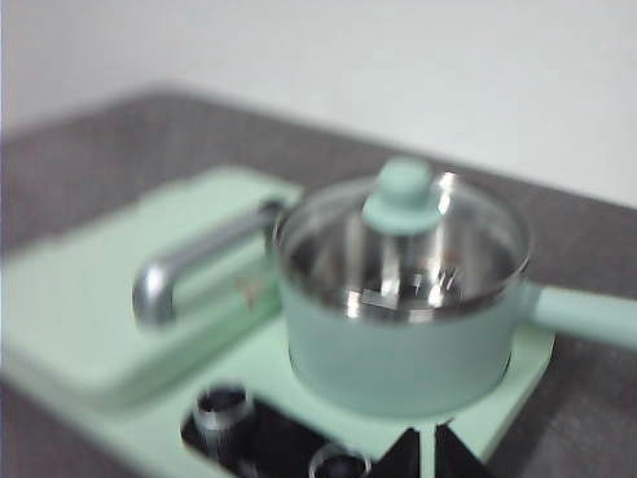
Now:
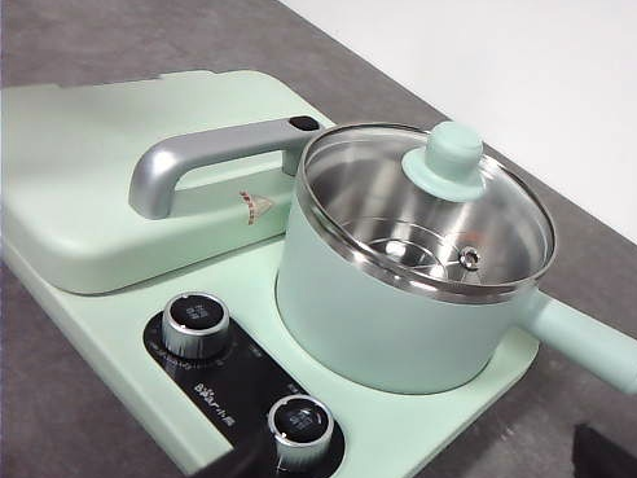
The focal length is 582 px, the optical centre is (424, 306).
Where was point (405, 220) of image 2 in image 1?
[390, 257]
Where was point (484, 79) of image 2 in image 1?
[438, 101]
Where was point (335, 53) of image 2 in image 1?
[297, 124]
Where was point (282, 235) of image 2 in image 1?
[281, 307]
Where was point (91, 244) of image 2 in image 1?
[113, 370]
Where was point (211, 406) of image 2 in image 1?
out of view
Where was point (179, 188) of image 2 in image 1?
[178, 295]
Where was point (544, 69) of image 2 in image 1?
[488, 73]
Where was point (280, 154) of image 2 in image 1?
[261, 235]
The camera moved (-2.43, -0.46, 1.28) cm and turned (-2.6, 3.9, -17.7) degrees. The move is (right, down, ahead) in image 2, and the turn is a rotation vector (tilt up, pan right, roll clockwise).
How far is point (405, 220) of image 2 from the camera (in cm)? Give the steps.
In image 1: (390, 257)
Lens distortion: small
Without the rotation = (390, 257) rotated by (2.6, -3.9, 17.7) degrees = (371, 216)
Parallax in x = 371 - 405 = -34 px
Pixels from centre = 371 - 424 = -53 px
Depth = (focal length * move right - pixels from centre * move ahead) / parallax = (582 * (-2.43) - (-53) * 1.28) / (-34) = (-1414.26 - (-67.84)) / (-34) = -1346.42 / (-34) = 39.6 cm
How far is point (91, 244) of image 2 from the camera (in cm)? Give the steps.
In image 1: (113, 370)
Lens distortion: small
Without the rotation = (113, 370) rotated by (2.6, -3.9, 17.7) degrees = (60, 238)
Parallax in x = 60 - 91 = -31 px
Pixels from centre = 60 - 424 = -364 px
Depth = (focal length * move right - pixels from centre * move ahead) / parallax = (582 * (-2.43) - (-364) * 1.28) / (-31) = (-1414.26 - (-465.92)) / (-31) = -948.34 / (-31) = 30.6 cm
